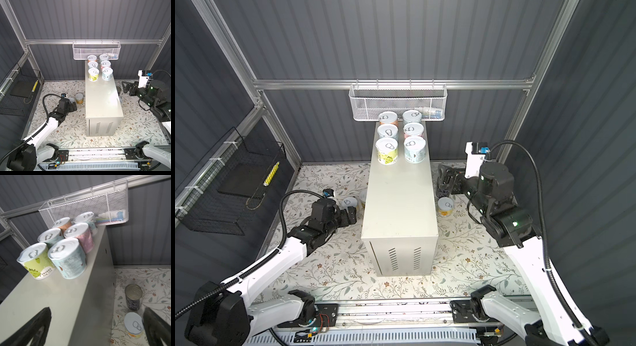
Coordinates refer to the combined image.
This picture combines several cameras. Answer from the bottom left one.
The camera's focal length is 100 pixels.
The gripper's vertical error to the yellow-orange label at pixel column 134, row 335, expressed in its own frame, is 32 centimeters down.
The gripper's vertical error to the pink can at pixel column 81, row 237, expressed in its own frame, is 2 centimeters up.
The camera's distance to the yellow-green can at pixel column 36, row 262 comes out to 23 centimeters.
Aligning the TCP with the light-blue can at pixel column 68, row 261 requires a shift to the left.
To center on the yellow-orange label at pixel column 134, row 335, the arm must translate right.
